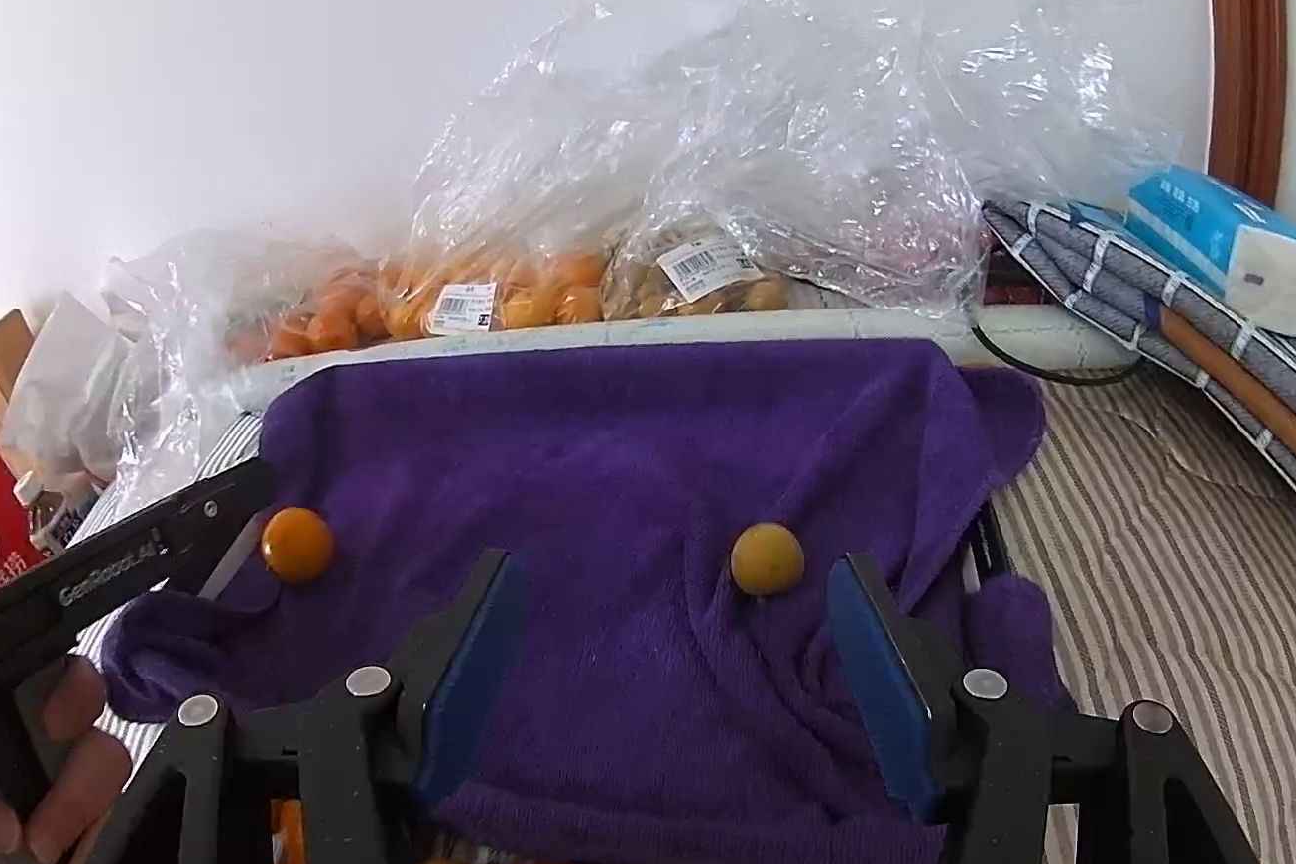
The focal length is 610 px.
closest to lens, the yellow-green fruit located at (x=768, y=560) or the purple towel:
purple towel
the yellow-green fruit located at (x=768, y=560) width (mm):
24
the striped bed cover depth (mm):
165
